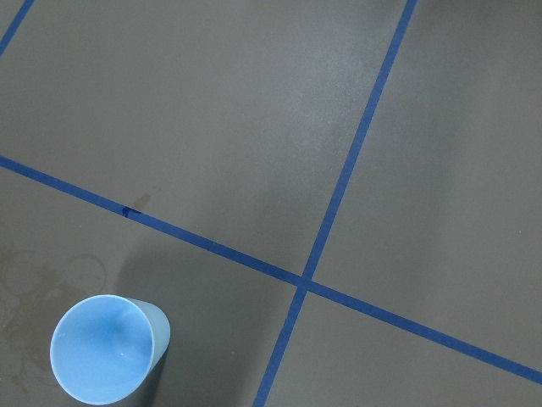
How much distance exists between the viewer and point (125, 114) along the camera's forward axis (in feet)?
1.335

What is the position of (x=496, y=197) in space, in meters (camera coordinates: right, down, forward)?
(0.221, -0.005, 0.383)

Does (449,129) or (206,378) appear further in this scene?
(449,129)

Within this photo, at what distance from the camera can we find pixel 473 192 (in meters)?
0.384

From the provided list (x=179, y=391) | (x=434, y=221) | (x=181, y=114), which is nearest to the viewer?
(x=179, y=391)

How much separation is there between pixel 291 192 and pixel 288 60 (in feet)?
0.468

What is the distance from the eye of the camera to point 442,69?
409 mm

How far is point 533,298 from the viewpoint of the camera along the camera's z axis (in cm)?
36.4

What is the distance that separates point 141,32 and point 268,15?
0.454 feet

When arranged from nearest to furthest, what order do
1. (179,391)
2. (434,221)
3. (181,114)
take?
(179,391), (434,221), (181,114)

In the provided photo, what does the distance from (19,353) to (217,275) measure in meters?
0.199

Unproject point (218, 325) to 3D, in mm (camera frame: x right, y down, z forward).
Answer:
(-49, 115, 366)

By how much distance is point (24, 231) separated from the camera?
0.386m

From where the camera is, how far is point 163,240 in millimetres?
382

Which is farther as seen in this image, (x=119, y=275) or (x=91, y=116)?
(x=91, y=116)

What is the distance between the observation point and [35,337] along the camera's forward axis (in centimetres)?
36.7

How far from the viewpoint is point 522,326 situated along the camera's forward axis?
36.0 cm

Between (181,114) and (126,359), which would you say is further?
(181,114)

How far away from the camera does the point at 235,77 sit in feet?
1.352

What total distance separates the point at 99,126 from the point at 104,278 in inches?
6.11

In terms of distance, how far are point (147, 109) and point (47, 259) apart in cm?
17.9

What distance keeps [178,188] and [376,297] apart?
0.219 meters

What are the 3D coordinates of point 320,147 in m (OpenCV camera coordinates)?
(0.050, -0.056, 0.396)
